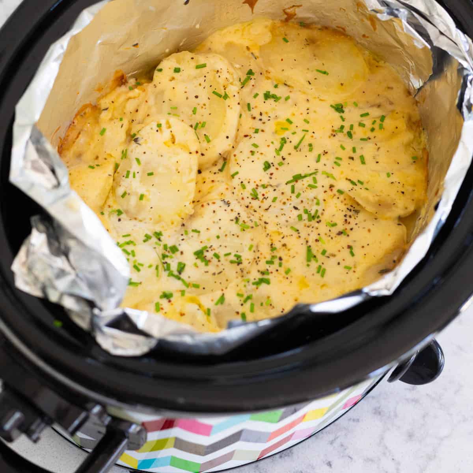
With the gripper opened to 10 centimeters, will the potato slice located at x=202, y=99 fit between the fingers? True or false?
true
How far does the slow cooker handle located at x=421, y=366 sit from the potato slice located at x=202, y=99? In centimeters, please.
20.5 centimeters
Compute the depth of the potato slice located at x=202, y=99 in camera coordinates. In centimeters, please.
55.9 centimeters
